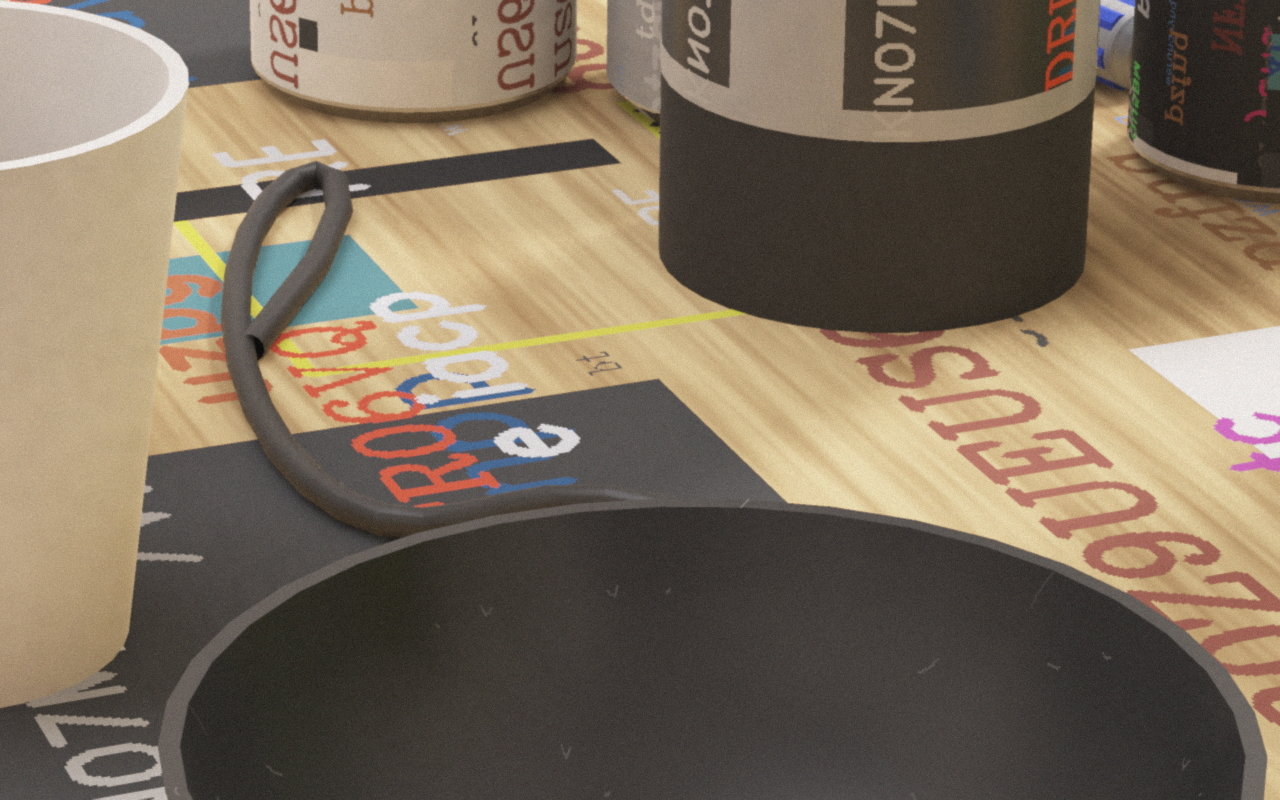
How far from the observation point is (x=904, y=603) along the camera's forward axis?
2.177 ft

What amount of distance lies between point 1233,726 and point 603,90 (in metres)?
0.414

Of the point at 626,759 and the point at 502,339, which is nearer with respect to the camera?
the point at 626,759

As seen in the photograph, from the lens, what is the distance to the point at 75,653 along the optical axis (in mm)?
719

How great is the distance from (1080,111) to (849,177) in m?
0.053

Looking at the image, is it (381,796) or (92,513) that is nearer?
(381,796)

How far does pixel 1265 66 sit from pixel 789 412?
0.154 metres

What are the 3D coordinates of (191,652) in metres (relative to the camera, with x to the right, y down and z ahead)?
(-0.075, 0.042, 0.734)

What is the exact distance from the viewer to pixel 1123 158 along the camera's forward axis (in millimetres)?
957

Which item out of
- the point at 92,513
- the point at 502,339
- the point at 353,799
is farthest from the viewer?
the point at 502,339

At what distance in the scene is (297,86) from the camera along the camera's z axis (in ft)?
3.197

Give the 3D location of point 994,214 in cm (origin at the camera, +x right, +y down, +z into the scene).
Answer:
(6.9, -3.6, 86.1)

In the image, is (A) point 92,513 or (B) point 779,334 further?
(B) point 779,334

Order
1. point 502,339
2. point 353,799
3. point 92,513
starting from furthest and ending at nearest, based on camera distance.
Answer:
1. point 502,339
2. point 92,513
3. point 353,799

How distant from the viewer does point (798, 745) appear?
66.5cm

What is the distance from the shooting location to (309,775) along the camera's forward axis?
2.083 feet

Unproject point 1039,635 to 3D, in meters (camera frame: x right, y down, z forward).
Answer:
(0.059, 0.035, 0.651)

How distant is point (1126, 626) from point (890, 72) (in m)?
0.228

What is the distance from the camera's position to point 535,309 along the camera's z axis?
0.874 meters

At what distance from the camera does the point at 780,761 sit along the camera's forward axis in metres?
0.664

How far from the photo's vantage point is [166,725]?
0.601 m

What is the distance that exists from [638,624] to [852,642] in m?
0.033

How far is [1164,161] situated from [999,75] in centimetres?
10.1
